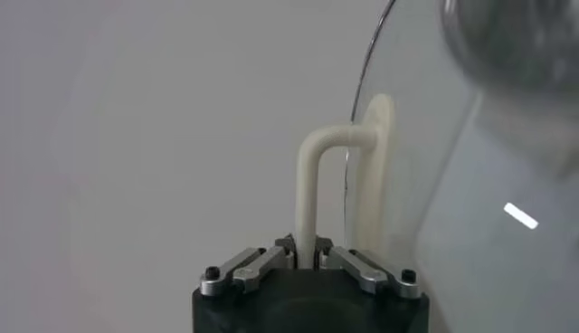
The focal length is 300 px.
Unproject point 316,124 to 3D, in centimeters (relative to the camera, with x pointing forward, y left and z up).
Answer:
(54.4, -4.6, 8.0)

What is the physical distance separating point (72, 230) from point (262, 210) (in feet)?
1.40

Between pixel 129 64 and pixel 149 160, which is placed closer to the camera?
pixel 129 64

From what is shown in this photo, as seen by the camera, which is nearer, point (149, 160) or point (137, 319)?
point (149, 160)

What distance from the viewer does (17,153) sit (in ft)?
1.89

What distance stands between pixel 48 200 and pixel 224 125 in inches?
16.63

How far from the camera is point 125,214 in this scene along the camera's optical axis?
0.63 m

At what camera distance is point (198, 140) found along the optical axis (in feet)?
1.83

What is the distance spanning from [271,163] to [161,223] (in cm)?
28.2

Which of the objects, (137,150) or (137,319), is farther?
(137,319)

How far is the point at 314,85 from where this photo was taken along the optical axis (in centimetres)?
51.3

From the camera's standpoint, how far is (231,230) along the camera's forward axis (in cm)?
64.7

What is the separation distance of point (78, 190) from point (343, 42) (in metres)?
0.59

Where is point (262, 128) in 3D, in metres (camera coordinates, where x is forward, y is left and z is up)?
(0.546, 0.051, 0.073)

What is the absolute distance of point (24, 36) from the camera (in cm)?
48.7

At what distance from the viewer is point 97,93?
1.721 feet

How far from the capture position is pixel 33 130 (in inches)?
21.92
